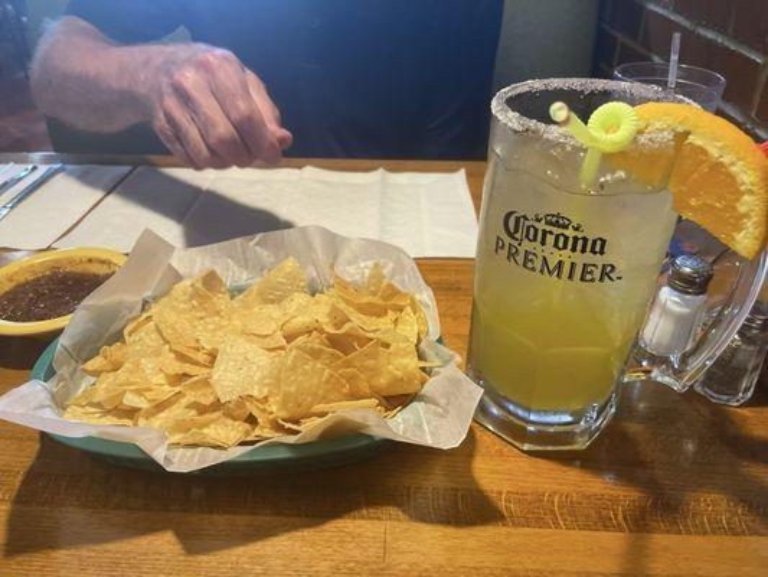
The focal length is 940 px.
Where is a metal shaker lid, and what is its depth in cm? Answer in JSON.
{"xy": [689, 274], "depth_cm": 57.6}
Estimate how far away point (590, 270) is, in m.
0.501
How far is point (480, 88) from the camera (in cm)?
121.3
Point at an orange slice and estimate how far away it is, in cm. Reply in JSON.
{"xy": [703, 170], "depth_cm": 47.3}
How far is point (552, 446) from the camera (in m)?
0.558
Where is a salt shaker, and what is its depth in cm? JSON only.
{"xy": [677, 307], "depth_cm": 58.8}
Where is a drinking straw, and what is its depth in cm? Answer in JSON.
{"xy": [673, 59], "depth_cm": 62.8}
